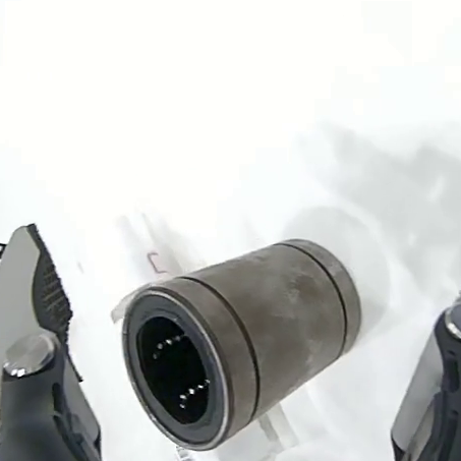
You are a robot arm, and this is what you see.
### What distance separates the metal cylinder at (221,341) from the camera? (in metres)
0.138 metres

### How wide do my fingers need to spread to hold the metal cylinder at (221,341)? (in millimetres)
49 millimetres

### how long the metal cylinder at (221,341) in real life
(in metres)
0.081 metres

